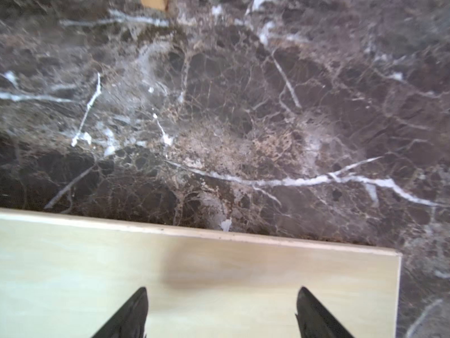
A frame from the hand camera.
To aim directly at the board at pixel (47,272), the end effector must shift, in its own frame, down.
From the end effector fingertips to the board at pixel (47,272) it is 134mm.
